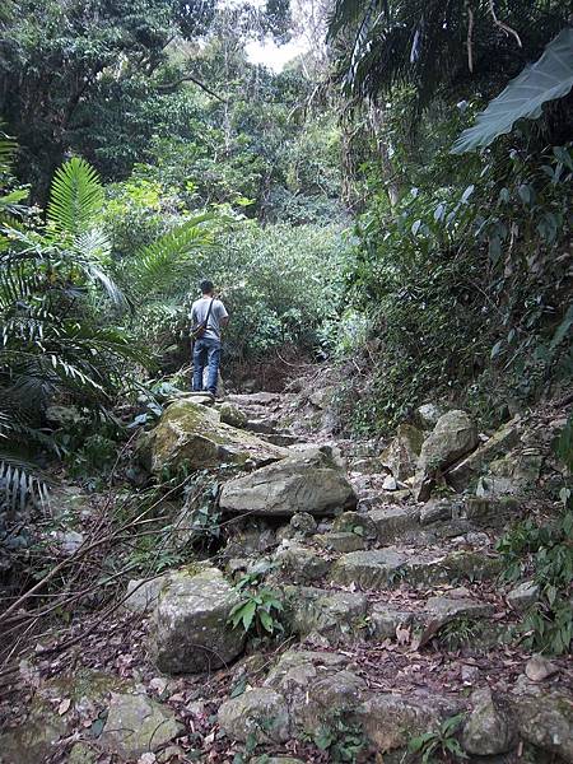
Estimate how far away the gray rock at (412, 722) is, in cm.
218.8
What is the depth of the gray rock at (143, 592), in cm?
350.0
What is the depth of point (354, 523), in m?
3.756
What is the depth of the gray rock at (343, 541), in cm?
359.8
